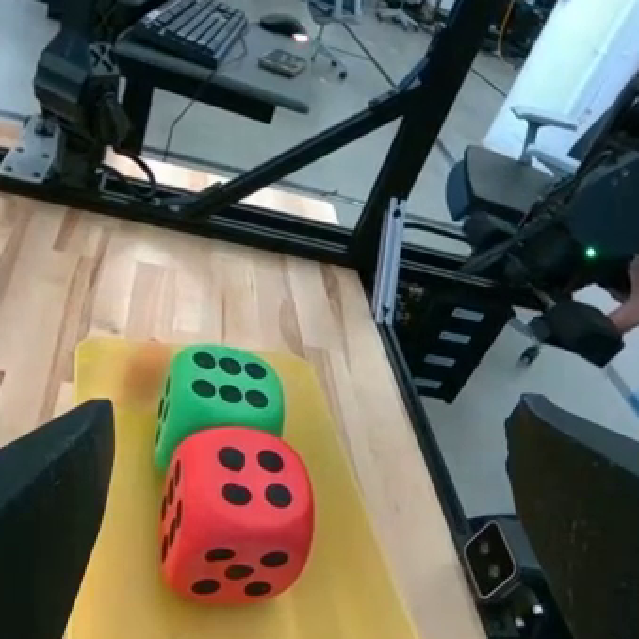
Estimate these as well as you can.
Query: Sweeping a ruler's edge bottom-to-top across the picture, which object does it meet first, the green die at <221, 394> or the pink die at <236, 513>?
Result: the pink die
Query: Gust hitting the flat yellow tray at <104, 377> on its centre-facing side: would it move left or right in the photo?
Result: left
